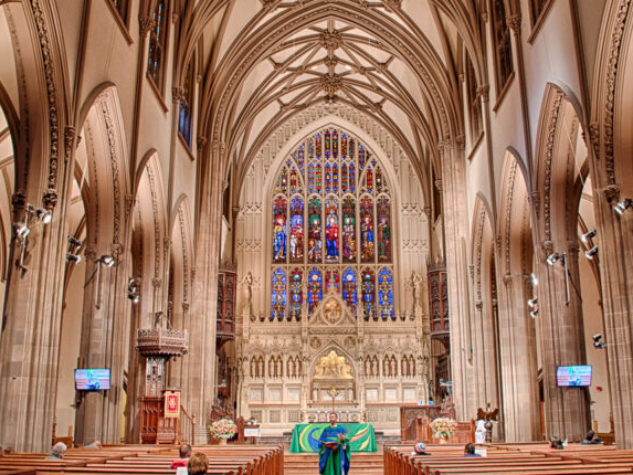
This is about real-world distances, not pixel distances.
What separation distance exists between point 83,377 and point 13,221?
390 cm

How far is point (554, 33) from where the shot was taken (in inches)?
553

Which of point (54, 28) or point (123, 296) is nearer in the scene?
point (54, 28)

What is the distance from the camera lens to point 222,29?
23830 mm

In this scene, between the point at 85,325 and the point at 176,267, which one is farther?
the point at 176,267

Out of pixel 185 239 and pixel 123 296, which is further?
pixel 185 239

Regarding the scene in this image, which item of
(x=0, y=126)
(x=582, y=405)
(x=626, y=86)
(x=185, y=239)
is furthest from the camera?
(x=185, y=239)

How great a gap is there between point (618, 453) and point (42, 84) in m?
10.5

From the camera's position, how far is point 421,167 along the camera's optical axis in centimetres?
3224

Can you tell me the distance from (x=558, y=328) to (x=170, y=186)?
35.5 feet

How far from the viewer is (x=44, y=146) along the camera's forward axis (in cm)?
1221

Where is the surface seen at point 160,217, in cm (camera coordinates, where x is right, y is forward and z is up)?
(-416, 1876, 55)

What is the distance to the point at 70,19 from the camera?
491 inches

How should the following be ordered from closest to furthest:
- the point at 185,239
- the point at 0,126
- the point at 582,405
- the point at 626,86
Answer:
the point at 626,86 < the point at 582,405 < the point at 0,126 < the point at 185,239

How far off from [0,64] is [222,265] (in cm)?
1686

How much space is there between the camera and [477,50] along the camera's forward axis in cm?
2018

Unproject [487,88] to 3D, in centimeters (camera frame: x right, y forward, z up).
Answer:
(490, 1989, 425)

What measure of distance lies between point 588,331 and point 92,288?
1735 cm

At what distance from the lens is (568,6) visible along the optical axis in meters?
13.0

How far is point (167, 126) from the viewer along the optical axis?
63.3 ft

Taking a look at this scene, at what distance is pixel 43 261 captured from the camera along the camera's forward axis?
11.7 m

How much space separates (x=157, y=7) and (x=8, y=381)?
11351 mm

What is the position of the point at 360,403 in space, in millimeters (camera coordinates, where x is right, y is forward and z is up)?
(1839, 29012, -6913)
